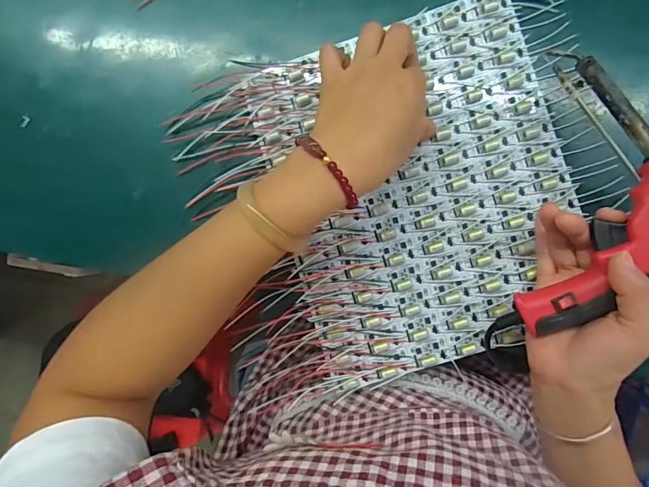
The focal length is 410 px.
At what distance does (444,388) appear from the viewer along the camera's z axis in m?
0.377

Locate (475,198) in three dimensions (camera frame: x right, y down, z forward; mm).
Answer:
(130, -38, 334)

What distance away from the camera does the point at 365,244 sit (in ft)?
1.153

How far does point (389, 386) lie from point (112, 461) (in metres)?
0.217

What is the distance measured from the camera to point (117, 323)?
0.279 metres

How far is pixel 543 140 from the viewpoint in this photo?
0.325m

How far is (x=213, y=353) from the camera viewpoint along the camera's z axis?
0.731m

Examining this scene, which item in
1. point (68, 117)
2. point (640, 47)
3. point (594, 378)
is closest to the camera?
point (594, 378)

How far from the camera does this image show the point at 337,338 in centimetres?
35.5

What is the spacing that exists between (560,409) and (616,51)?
291mm

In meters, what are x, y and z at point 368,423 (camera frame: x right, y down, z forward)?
(0.038, 0.143, 0.325)

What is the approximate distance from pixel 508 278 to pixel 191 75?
0.333 meters

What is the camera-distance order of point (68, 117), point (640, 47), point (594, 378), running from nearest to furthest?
point (594, 378), point (640, 47), point (68, 117)

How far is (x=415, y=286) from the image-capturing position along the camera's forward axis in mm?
345

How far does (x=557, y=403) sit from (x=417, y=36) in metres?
0.311

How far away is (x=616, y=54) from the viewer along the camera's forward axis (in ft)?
1.031

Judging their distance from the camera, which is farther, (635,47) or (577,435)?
(635,47)

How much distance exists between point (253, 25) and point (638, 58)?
33.0 centimetres

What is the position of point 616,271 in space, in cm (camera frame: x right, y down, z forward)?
(19.0, 1.8, 24.7)

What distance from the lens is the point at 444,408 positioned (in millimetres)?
346

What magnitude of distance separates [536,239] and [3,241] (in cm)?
50.1

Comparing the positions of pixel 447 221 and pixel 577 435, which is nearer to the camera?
pixel 577 435

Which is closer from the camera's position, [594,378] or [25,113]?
[594,378]
